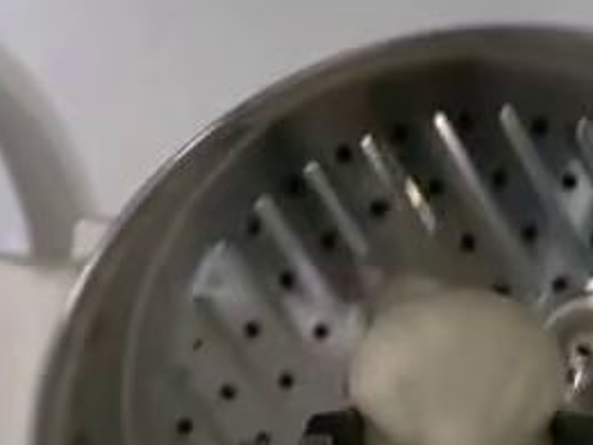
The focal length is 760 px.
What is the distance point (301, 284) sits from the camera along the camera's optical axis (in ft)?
0.960

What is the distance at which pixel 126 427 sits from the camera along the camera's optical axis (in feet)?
0.965

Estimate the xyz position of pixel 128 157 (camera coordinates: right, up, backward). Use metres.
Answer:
(-0.092, 0.035, -0.444)

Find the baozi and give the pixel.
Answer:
(453, 382)

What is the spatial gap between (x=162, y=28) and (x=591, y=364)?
287mm

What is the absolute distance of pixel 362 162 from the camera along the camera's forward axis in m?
0.280

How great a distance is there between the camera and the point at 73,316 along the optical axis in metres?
0.248

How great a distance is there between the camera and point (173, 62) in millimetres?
432

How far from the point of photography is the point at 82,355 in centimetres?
26.0

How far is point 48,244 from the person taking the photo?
455mm

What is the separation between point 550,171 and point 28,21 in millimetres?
299

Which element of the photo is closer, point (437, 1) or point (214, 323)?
point (214, 323)

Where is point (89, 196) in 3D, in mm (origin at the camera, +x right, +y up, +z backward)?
(-114, 14, -450)

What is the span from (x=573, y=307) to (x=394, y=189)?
83 mm

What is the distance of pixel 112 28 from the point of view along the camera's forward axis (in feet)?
1.416

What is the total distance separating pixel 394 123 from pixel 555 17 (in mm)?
188

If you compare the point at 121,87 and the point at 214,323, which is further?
the point at 121,87

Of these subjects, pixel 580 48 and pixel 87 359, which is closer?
pixel 580 48
